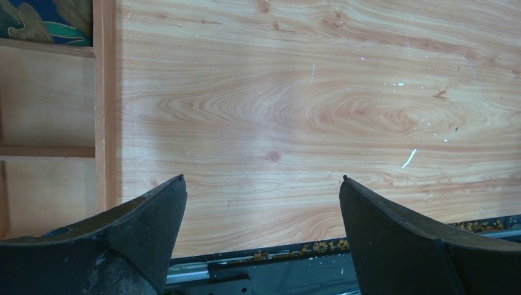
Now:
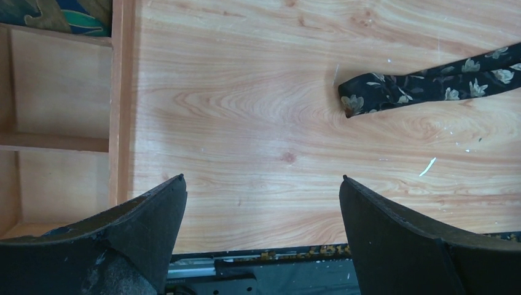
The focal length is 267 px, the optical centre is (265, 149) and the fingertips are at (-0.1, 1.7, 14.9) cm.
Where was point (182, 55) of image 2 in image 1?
[164, 62]
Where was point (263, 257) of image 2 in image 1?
[256, 257]
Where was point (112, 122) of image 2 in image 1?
[97, 128]
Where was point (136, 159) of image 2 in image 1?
[123, 166]
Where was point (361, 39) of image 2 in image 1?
[334, 39]
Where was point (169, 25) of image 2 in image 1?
[149, 35]
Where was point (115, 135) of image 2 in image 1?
[101, 140]
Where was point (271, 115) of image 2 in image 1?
[253, 116]
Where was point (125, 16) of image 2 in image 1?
[105, 28]
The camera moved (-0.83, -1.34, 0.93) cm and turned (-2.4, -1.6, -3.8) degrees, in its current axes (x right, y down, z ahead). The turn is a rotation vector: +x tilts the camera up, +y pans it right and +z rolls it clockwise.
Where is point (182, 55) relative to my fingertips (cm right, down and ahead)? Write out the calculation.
Match in image 1: (164, 62)
Lens distortion: small
Corrected for the turn = (164, 62) rotated by (2.4, 1.6, 3.8) degrees = (177, 44)
Shift in y = 44 - 55 = -11 px
Pixels from centre = 44 - 149 = -105 px
Depth = (focal length × move down - pixels from centre × move ahead) / shift = (267 × (-1.34) - (-105) × 0.93) / (-11) = (-357.78 - (-97.65)) / (-11) = -260.13 / (-11) = 23.6 cm
Right of the camera ≈ -7.4 cm
Down from the camera ≈ -8.5 cm
Offset = (right, down, depth) - fingertips = (-7.4, -8.5, 23.6) - (-0.1, 1.7, 14.9) = (-7.3, -10.2, 8.7) cm
Would closing now pinch that exact spot? no
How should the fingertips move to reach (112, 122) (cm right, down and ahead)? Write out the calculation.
Match in image 1: (97, 128)
Lens distortion: small
Corrected for the turn = (97, 128) rotated by (2.4, 1.6, 3.8) degrees = (109, 106)
Shift in y = 106 - 122 = -16 px
Pixels from centre = 106 - 149 = -43 px
Depth = (focal length × move down - pixels from centre × move ahead) / shift = (267 × (-1.34) - (-43) × 0.93) / (-16) = (-357.78 - (-39.99)) / (-16) = -317.79 / (-16) = 19.9 cm
Right of the camera = (x - centre x) × depth / focal length = (112 - 265) × 19.9 / 267 = -11.4 cm
Down from the camera = (y - centre y) × depth / focal length = (122 - 149) × 19.9 / 267 = -2.0 cm
Offset = (right, down, depth) - fingertips = (-11.4, -2.0, 19.9) - (-0.1, 1.7, 14.9) = (-11.3, -3.7, 5.0) cm
Would closing now pinch that exact spot? no
